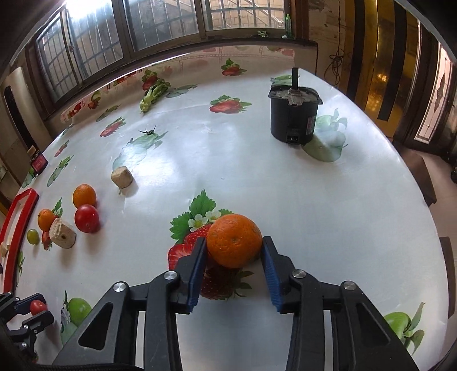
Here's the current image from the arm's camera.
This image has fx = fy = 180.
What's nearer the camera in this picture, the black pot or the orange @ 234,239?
The orange.
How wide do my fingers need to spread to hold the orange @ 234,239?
3.5 cm.
